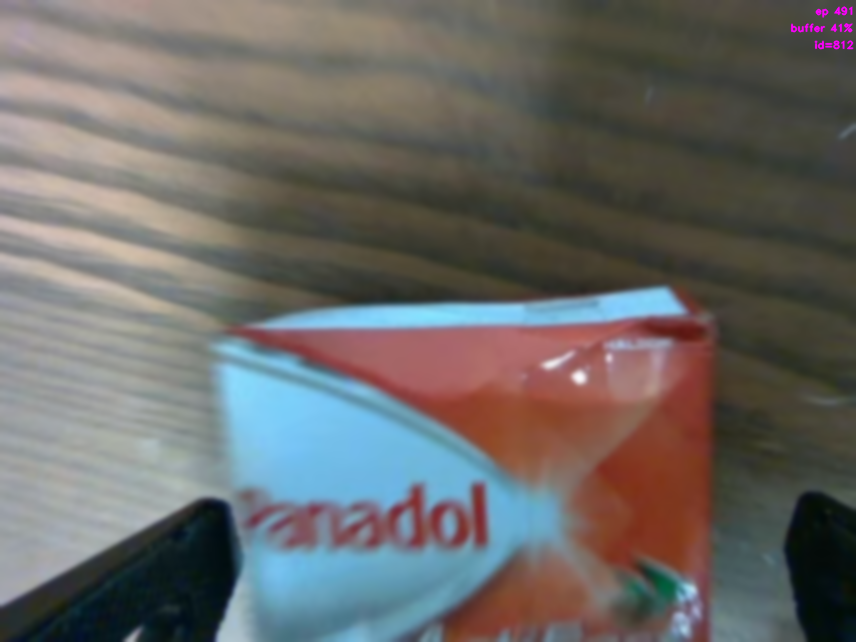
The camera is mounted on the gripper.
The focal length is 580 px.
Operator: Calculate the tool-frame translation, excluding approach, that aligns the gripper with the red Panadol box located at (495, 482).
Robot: right 0.000 m, then up 0.019 m
